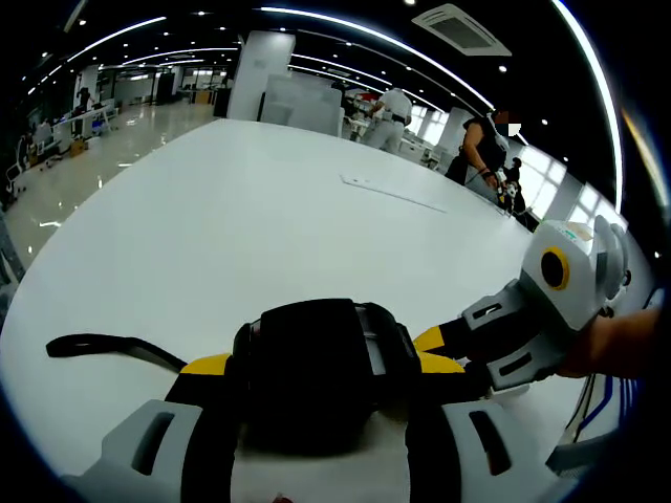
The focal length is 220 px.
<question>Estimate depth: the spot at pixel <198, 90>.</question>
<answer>about 140.9 inches</answer>
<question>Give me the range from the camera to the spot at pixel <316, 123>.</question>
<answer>about 39.9 inches</answer>
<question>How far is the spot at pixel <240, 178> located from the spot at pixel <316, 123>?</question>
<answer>about 34.8 inches</answer>
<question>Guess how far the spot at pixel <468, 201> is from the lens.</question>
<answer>about 31.6 inches</answer>
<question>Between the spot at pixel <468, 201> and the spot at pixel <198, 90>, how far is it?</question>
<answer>about 238.3 inches</answer>
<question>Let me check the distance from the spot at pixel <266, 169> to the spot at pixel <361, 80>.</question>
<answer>about 264.8 inches</answer>
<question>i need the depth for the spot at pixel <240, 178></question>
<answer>about 13.1 inches</answer>
